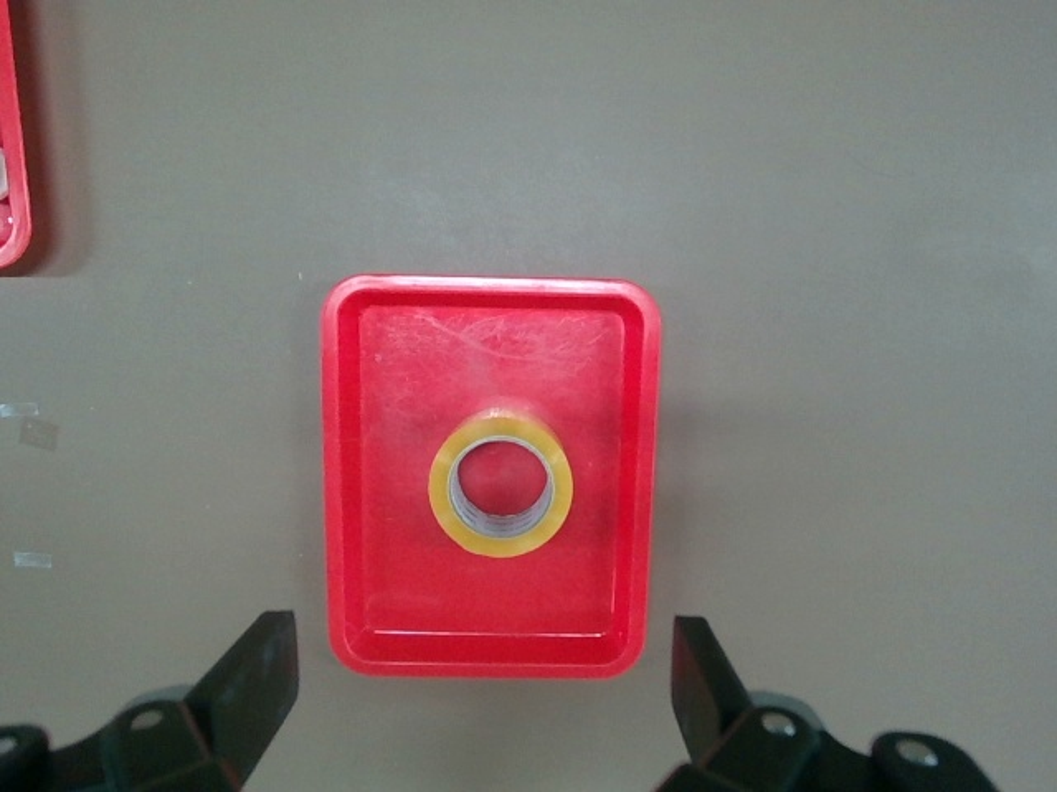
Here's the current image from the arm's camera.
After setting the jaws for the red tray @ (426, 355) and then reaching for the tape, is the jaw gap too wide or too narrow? too wide
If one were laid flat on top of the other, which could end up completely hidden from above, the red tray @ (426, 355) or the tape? the tape
